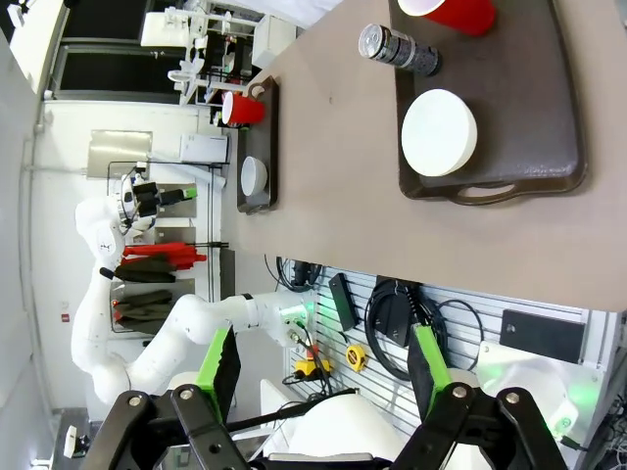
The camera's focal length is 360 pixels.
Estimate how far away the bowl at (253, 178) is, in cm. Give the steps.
Physical size ≈ 11.2 cm
Opposite edges: (253, 157), (253, 195)
Apparent size = 195 - 157 = 38 px
Depth = focal length × physical size / apparent size = 360 × 11.2 / 38 = 106.1 cm
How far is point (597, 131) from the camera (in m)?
0.279
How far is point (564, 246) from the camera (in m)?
0.329
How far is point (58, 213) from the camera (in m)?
3.465
